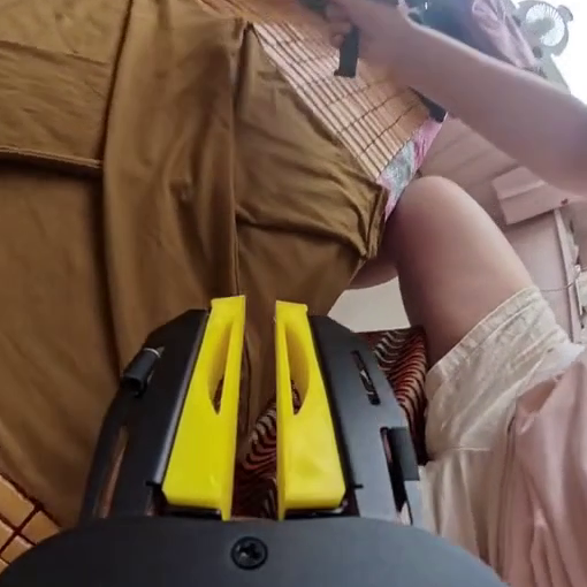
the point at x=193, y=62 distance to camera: 29.1cm
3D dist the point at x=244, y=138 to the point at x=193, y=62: 11.3cm
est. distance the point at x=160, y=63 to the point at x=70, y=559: 37.8cm
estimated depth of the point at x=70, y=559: 3.6cm
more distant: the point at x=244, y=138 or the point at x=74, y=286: the point at x=244, y=138
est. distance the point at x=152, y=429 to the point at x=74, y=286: 16.5cm
